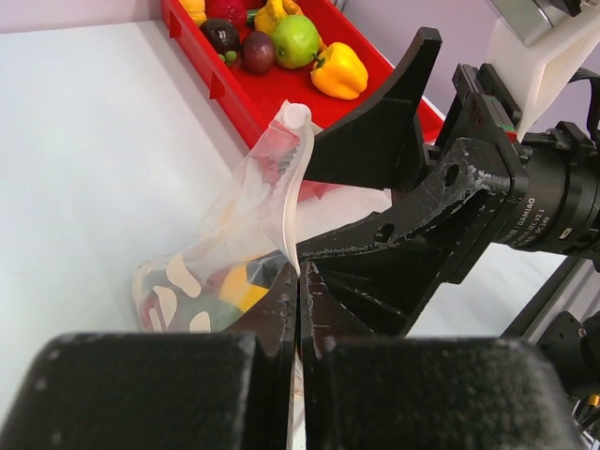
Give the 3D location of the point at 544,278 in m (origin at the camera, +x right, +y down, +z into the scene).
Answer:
(0.384, 0.086, 0.569)

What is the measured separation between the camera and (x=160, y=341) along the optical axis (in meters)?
0.03

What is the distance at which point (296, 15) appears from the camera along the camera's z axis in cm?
59.3

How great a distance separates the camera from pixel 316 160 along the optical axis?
0.22 metres

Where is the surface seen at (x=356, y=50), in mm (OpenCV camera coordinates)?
(98, -310, 647)

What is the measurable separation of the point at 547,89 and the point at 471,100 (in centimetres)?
2.7

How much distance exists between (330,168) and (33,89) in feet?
1.46

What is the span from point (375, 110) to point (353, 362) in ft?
0.61

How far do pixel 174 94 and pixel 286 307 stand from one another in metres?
0.52

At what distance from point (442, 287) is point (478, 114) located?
0.39 metres

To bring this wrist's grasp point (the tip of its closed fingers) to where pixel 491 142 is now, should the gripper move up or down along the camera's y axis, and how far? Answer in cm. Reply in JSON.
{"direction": "up", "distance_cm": 4.7}

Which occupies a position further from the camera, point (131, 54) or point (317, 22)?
point (317, 22)

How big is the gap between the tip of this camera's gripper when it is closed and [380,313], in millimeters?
51

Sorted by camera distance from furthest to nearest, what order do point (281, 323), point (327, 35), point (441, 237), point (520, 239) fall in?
point (327, 35), point (520, 239), point (441, 237), point (281, 323)

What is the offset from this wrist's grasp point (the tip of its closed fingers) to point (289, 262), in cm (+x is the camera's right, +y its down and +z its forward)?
(-0.3, -0.3, -0.6)

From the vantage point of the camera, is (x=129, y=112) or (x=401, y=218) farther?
(x=129, y=112)

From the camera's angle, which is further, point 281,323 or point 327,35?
point 327,35

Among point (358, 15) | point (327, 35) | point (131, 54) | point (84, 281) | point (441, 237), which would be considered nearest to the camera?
point (441, 237)

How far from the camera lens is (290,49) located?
0.59 meters

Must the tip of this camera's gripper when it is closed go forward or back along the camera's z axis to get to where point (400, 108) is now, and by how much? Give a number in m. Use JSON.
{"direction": "forward", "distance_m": 0.047}

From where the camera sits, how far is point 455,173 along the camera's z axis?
124mm

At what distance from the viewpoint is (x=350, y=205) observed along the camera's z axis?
0.52 m

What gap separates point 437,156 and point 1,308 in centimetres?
37.7

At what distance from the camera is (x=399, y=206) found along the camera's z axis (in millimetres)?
146

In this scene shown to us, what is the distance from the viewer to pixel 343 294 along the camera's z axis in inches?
6.71

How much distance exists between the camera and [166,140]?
1.574ft

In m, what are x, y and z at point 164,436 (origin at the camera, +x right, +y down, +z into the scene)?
(-0.011, 0.017, 0.028)
